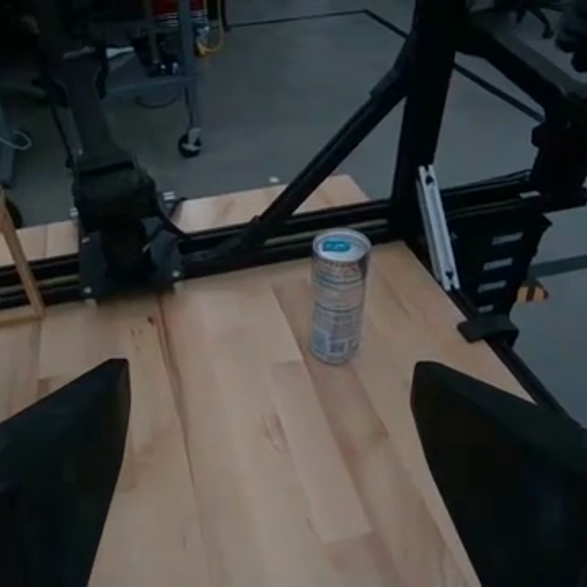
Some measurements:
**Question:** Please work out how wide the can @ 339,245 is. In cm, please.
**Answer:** I'd estimate 4.7 cm.

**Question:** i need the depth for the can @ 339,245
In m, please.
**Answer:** The depth is 0.482 m.

